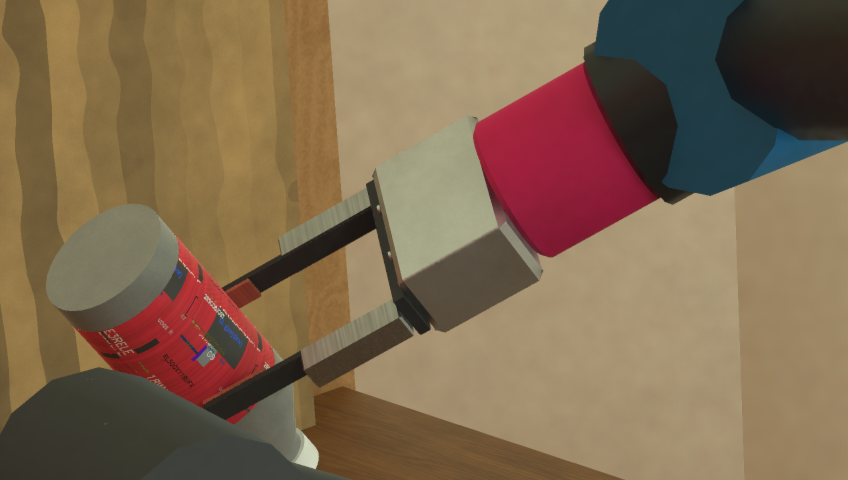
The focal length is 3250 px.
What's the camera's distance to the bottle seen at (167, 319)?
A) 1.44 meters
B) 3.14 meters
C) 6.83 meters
A) 1.44 meters
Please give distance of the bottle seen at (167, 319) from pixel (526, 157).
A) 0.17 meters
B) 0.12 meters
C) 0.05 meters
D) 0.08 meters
A) 0.17 meters
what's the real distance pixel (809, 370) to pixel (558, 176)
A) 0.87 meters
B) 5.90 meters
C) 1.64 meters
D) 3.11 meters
A) 0.87 meters
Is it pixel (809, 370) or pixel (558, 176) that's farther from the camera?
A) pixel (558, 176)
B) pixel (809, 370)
B) pixel (809, 370)
